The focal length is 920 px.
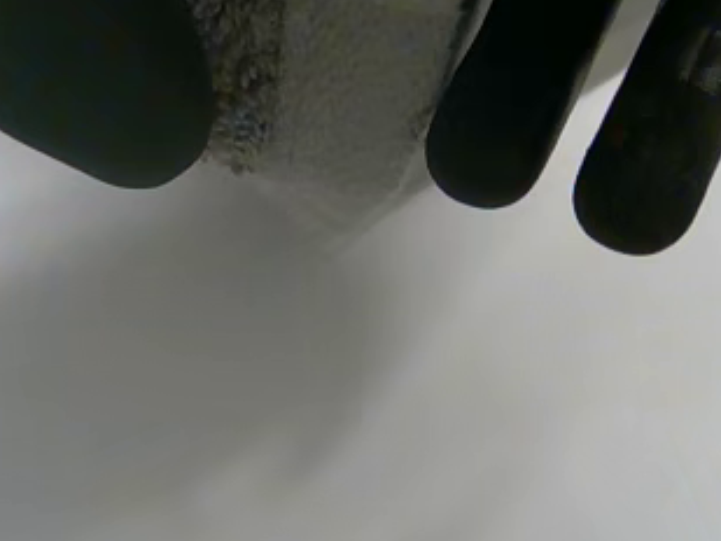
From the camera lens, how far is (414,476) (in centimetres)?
26.3

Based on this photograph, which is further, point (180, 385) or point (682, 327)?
point (682, 327)

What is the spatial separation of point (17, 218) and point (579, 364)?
0.177 metres

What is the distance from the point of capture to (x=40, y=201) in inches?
8.86

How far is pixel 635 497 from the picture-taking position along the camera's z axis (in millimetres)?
301

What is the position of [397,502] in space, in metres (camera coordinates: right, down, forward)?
(0.010, 0.064, 0.259)

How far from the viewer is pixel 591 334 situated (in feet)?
0.994

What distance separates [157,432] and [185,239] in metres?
0.050

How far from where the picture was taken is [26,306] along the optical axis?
0.220m

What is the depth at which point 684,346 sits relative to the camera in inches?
12.88

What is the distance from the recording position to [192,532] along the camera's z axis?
231mm

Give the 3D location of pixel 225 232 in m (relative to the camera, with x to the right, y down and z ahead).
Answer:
(-0.036, -0.010, 0.247)

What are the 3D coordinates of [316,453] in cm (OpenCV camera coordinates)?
(-1.2, 4.9, 25.0)

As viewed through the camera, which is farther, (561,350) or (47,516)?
(561,350)

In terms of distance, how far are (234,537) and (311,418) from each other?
3.7 cm

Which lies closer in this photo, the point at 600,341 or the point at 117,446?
the point at 117,446

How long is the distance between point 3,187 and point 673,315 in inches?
8.93

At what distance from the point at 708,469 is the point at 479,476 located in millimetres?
96

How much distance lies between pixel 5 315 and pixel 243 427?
0.216 feet

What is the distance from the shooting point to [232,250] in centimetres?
24.7

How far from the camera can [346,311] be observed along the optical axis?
0.261 meters
